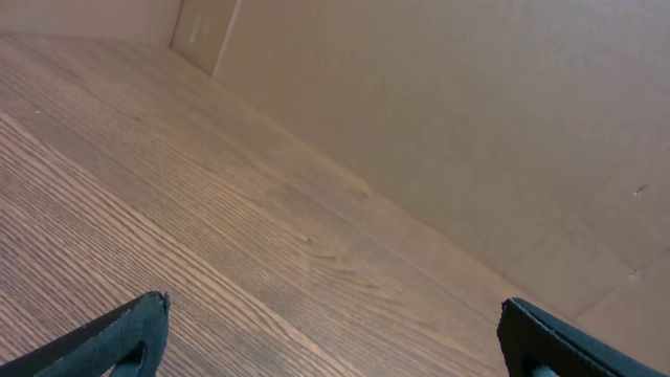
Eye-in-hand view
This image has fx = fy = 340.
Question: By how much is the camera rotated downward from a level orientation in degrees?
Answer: 26

